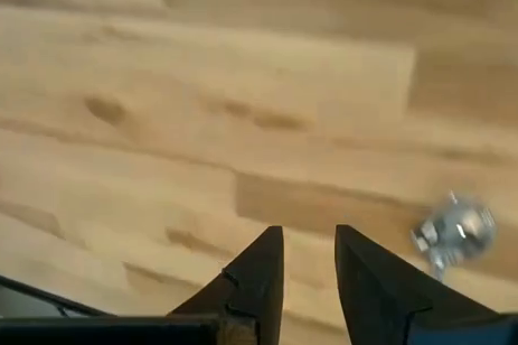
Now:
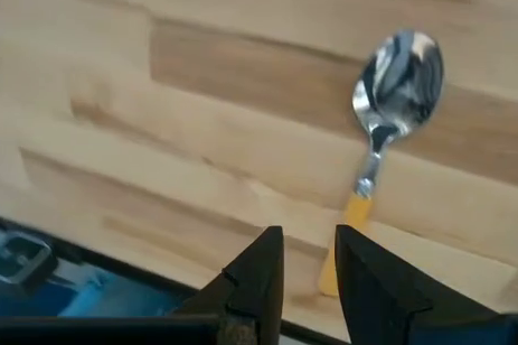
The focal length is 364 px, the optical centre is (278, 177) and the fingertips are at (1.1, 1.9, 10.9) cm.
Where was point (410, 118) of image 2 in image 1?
[467, 250]
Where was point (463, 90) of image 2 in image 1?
[515, 227]
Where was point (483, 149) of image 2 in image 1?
out of view
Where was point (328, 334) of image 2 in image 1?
out of view
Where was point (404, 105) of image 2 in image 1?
[461, 242]
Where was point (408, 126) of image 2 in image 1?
[466, 256]
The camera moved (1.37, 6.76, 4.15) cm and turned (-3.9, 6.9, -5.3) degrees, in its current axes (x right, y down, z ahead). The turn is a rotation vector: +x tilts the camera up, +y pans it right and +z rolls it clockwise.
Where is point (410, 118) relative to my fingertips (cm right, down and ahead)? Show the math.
Same point in image 1: (467, 250)
Lens distortion: small
Corrected for the turn = (467, 250) rotated by (3.9, -6.9, 5.3) degrees = (407, 236)
Shift in y = 236 − 118 = 118 px
Pixels from centre = 236 − 177 = 59 px
Depth = (focal length × move down − pixels from centre × move ahead) / shift = (364 × 6.76 − 59 × 4.15) / 118 = (2460.64 − 244.85) / 118 = 2215.79 / 118 = 18.8 cm
Right of the camera = (x − centre x) × depth / focal length = (410 − 278) × 18.8 / 364 = 6.8 cm
Down from the camera = (y − centre y) × depth / focal length = (118 − 177) × 18.8 / 364 = -3.0 cm
From the fingertips = (right, down, depth) − fingertips = (6.8, -3.0, 18.8) − (1.1, 1.9, 10.9) = (5.7, -4.9, 7.9) cm
Between the fingers? no
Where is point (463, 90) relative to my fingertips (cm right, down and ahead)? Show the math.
Same point in image 1: (515, 227)
Lens distortion: small
Corrected for the turn = (515, 227) rotated by (3.9, -6.9, 5.3) degrees = (451, 218)
Shift in y = 218 − 90 = 128 px
Pixels from centre = 218 − 177 = 41 px
Depth = (focal length × move down − pixels from centre × move ahead) / shift = (364 × 6.76 − 41 × 4.15) / 128 = (2460.64 − 170.15) / 128 = 2290.49 / 128 = 17.9 cm
Right of the camera = (x − centre x) × depth / focal length = (463 − 278) × 17.9 / 364 = 9.1 cm
Down from the camera = (y − centre y) × depth / focal length = (90 − 177) × 17.9 / 364 = -4.3 cm
From the fingertips = (right, down, depth) − fingertips = (9.1, -4.3, 17.9) − (1.1, 1.9, 10.9) = (8.0, -6.2, 7.0) cm
Between the fingers? no
